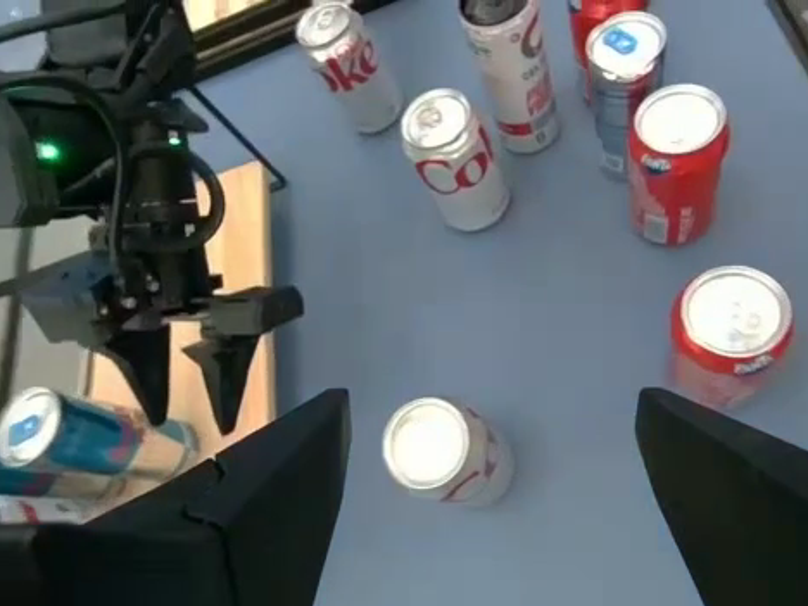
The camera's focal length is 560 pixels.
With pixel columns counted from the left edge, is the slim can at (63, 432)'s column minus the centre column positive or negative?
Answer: negative
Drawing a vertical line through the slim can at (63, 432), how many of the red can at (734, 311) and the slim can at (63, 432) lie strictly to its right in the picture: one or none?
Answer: one
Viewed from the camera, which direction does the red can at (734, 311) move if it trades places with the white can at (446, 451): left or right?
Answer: left
